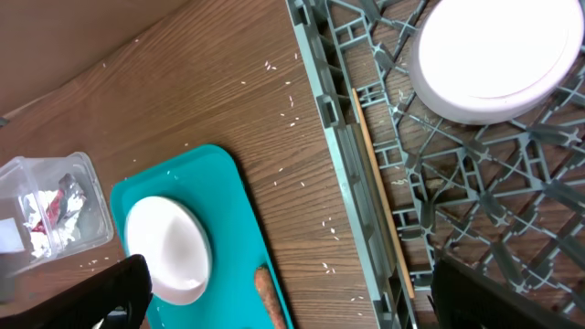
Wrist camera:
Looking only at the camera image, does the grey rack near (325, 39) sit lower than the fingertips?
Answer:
No.
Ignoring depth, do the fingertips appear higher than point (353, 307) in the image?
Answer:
Yes.
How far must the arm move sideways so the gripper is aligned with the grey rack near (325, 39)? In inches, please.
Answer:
Right by 1.4 inches.
